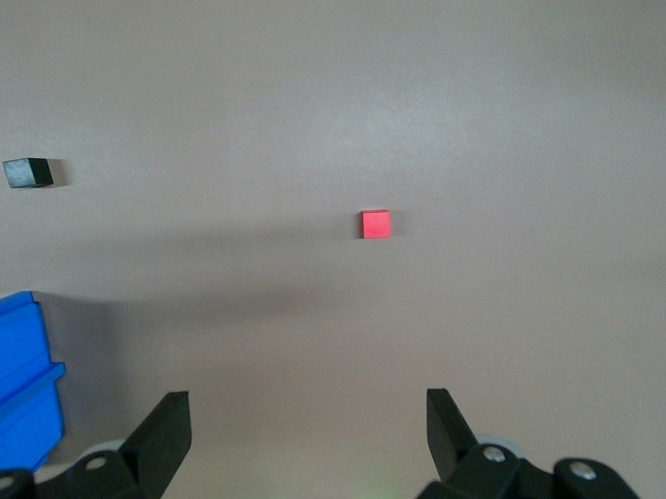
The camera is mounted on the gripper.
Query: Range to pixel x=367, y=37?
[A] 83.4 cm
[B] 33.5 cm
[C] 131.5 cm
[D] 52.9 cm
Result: [D] 52.9 cm
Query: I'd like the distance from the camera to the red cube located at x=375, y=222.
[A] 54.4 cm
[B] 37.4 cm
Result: [A] 54.4 cm
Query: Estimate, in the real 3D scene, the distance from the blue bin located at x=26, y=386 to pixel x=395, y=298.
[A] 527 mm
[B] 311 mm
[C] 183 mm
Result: [A] 527 mm
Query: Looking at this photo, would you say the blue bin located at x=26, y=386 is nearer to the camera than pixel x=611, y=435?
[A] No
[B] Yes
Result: [B] Yes
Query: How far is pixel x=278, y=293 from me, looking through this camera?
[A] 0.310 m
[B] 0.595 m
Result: [B] 0.595 m
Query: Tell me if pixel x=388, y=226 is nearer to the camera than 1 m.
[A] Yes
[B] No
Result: [A] Yes
